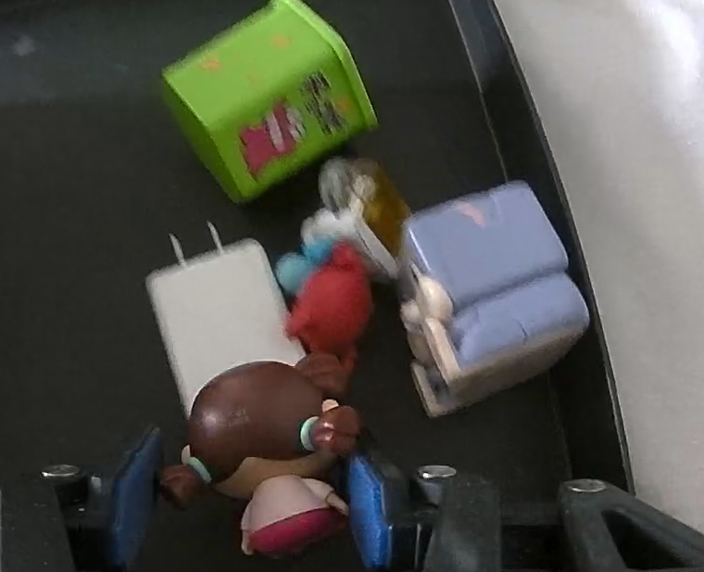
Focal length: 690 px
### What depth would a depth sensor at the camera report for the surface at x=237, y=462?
Around 12.4 cm.

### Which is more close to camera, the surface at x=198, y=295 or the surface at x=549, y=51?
The surface at x=198, y=295.

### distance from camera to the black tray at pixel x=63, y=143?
Around 23.1 cm.

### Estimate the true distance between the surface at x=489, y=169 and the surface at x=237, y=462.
Around 14.1 cm.

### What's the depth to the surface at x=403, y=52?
Around 25.1 cm.

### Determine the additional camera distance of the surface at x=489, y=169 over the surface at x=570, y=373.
Around 4.3 cm.

